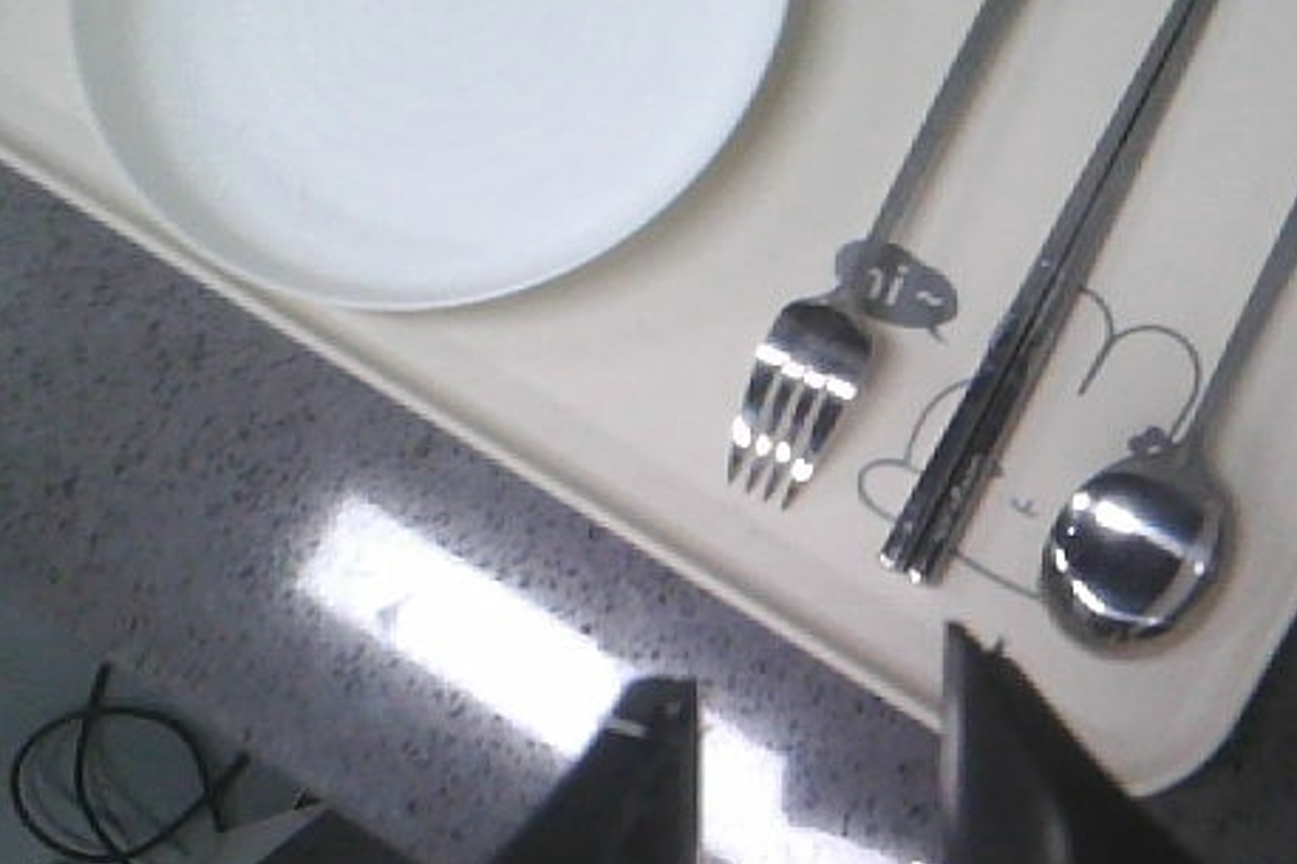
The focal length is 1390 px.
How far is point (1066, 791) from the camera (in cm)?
9.0
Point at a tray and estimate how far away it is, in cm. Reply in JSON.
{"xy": [596, 381], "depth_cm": 33.6}
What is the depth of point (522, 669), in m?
0.329
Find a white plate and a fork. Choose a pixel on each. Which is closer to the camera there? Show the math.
White plate: pixel (431, 7), depth ≈ 35.6 cm
Fork: pixel (816, 352), depth ≈ 31.8 cm
Comparison: 31.8 < 35.6
Closer: fork
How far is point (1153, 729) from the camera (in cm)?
30.6
